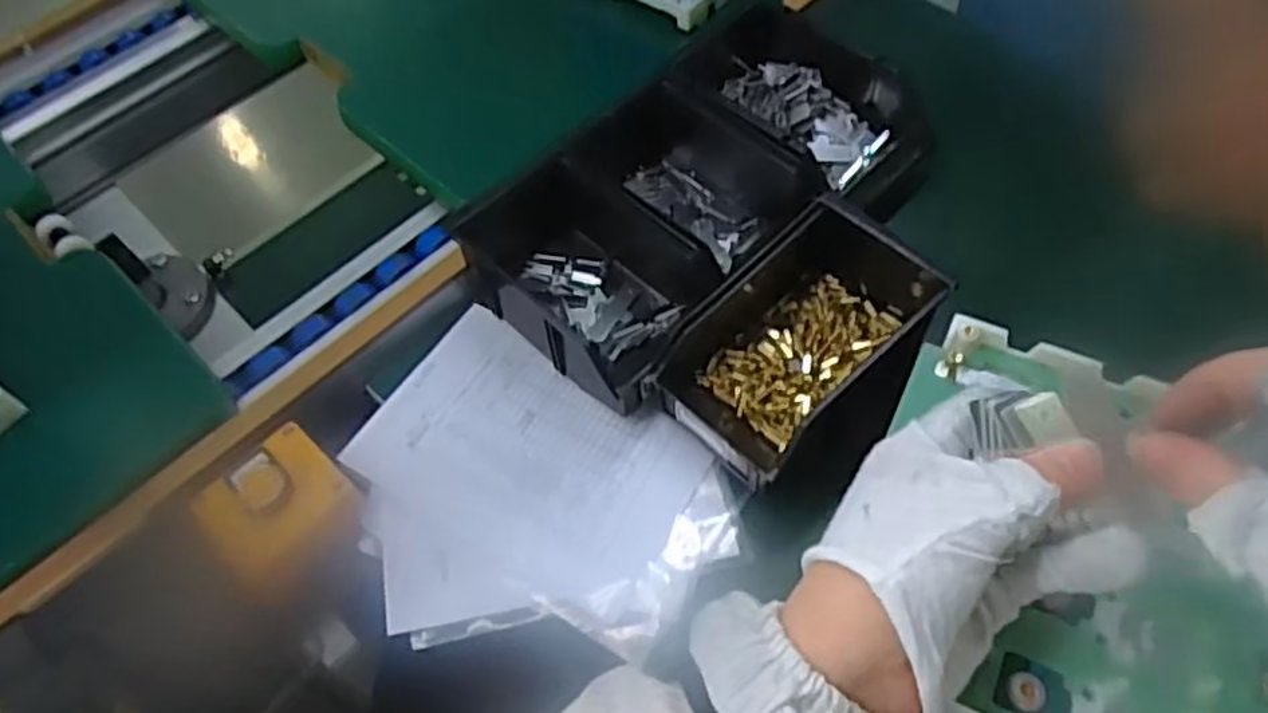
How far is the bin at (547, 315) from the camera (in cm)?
58.0
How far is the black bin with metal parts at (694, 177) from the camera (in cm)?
61.3
